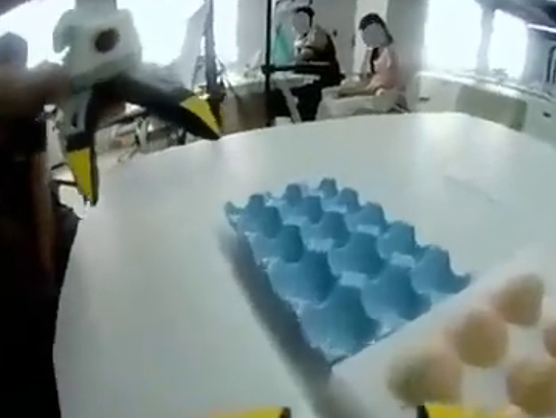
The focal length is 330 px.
| d(the surface at [123, 373], the surface at [106, 335]) | 2 inches. |
| viewer distance to the surface at [92, 112] | 10 inches. |
| distance from camera to the surface at [106, 335] | 10 inches. |
| range to the surface at [473, 11] | 153 inches. |
